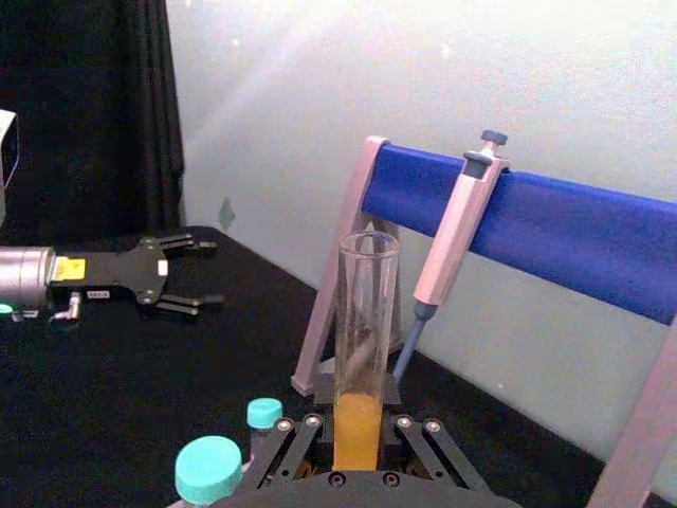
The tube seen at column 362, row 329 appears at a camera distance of 11.8 cm.
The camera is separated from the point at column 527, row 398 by 45.4 cm.
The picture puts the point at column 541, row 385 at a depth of 44.0 cm.
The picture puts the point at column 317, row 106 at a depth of 60.9 cm.
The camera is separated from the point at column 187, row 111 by 90.9 cm.
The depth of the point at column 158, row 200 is 98.2 cm.
